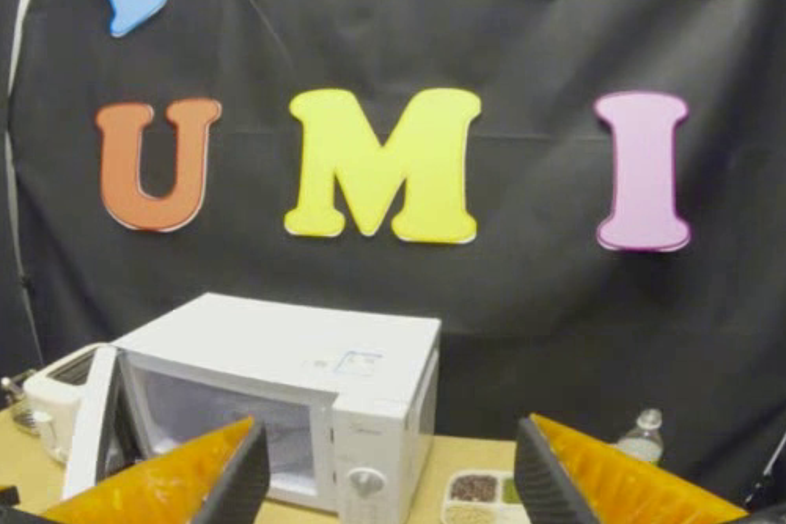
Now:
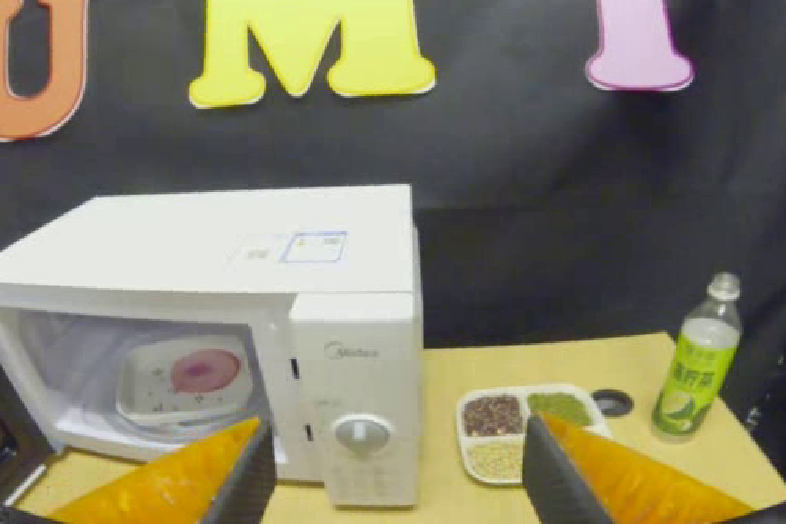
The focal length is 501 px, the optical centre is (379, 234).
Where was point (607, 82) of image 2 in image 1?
[613, 243]
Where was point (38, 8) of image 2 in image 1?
[166, 124]
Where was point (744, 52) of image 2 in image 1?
[749, 207]
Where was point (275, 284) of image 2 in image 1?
[327, 385]
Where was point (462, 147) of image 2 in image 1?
[490, 288]
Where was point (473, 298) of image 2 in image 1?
[479, 403]
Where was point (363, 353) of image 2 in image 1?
[373, 432]
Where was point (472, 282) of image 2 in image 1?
[480, 392]
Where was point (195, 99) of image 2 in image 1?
[289, 227]
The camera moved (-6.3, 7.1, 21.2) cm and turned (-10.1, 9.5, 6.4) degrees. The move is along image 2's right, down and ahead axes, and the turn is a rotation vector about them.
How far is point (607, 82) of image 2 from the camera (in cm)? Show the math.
In image 1: (613, 243)
Lens distortion: too large to triangulate
Depth ~ 65.2 cm
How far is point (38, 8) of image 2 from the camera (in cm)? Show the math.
In image 1: (166, 124)
Lens distortion: too large to triangulate
Depth ~ 59.2 cm
